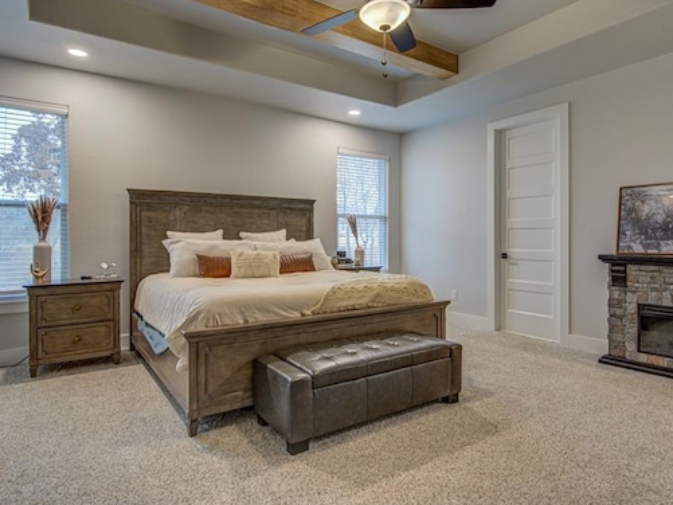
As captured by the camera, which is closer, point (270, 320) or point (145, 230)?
point (270, 320)

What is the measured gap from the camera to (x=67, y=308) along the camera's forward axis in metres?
3.54

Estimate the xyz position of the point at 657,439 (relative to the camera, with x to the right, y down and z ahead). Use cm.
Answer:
(186, 108, 233)

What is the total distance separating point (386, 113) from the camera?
536 centimetres

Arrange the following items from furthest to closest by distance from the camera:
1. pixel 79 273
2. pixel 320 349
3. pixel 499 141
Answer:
pixel 499 141, pixel 79 273, pixel 320 349

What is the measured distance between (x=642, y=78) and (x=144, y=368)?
17.5 feet

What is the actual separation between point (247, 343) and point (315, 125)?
375 centimetres

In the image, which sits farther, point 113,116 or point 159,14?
point 113,116

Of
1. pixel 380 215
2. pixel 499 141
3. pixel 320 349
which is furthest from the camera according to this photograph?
pixel 380 215

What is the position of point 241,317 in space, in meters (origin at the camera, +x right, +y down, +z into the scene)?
(-0.60, 0.41, 2.57)

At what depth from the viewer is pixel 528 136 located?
4804mm

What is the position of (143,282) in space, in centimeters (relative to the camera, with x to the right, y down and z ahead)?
(-192, 30, 409)

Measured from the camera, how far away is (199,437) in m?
2.43

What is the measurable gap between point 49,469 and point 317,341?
159 cm

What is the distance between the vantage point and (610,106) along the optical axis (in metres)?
3.99

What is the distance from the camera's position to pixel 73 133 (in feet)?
13.2

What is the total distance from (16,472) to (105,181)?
289cm

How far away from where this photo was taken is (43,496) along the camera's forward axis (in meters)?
1.88

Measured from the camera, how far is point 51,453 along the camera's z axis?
2251 millimetres

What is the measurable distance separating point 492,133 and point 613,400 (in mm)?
3356

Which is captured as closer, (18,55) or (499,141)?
(18,55)

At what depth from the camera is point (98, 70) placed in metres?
4.02

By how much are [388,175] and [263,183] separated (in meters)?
2.13
